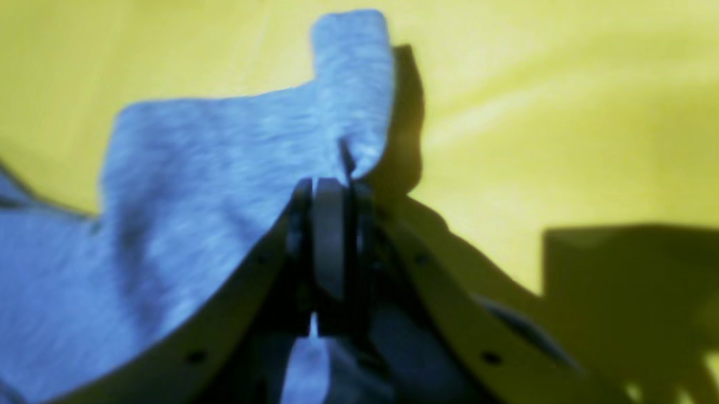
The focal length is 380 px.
the spot at pixel column 242, row 147 distance to camera (cm): 14.5
viewer distance to the spot at pixel column 41, row 87 (cm): 20.7
farthest of the spot at pixel column 120, row 161 and the spot at pixel column 180, row 69: spot at pixel column 180, row 69
the spot at pixel column 307, row 116 range from camera (cm): 13.8
the spot at pixel column 529, row 101 observed depth (cm): 13.0
direct distance the spot at pixel column 529, row 101–the spot at pixel column 242, row 147 (cm): 10.3
